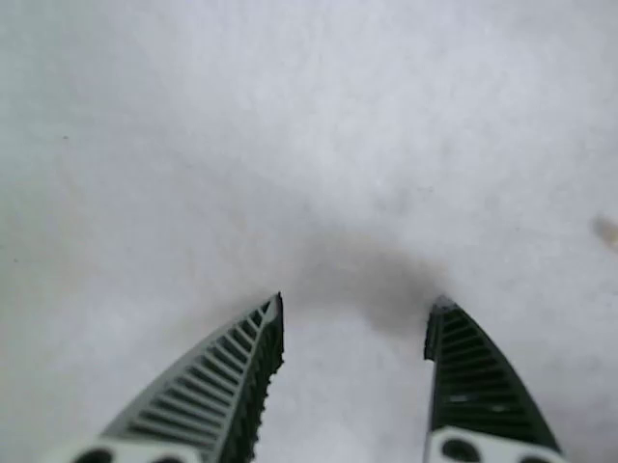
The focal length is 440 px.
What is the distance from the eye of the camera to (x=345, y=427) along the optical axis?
0.14 meters

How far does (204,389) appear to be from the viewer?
92mm

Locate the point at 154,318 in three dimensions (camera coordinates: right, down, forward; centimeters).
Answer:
(-4.3, 2.7, 13.1)

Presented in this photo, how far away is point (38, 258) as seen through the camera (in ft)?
0.42

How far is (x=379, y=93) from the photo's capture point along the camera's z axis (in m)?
0.11

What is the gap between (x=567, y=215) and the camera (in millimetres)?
120

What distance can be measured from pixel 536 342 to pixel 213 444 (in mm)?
97

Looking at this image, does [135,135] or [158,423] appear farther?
[135,135]

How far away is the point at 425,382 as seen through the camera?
0.13 m

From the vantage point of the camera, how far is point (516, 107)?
0.375 ft

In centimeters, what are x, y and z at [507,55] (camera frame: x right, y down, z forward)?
(5.3, -4.3, 11.1)

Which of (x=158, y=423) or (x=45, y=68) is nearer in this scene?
(x=158, y=423)

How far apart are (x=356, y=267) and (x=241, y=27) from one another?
7.1 cm

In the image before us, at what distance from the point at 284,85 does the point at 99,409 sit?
115mm

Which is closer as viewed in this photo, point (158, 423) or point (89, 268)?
point (158, 423)

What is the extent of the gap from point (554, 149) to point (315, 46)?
0.224 feet

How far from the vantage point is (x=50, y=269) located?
0.13 metres

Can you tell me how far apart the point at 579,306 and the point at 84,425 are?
6.10 inches

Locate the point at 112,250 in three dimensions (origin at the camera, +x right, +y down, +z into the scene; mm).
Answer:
(-53, 7, 126)

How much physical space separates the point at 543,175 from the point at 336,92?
60 mm

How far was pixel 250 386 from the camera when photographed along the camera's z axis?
95 mm
